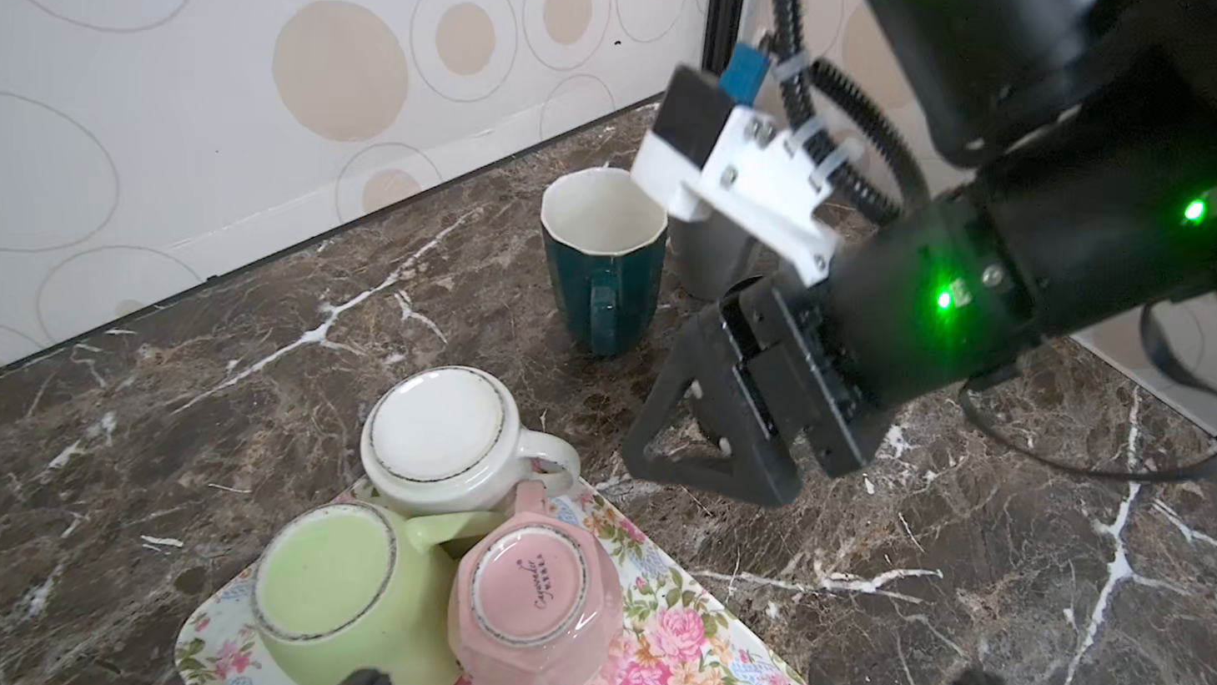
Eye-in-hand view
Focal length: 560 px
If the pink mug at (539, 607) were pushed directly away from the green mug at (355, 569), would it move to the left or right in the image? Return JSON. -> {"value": "right"}
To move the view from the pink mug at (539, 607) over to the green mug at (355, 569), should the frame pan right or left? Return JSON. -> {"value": "left"}
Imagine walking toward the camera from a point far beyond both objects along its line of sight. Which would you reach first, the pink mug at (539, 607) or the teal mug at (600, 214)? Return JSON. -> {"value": "the teal mug"}
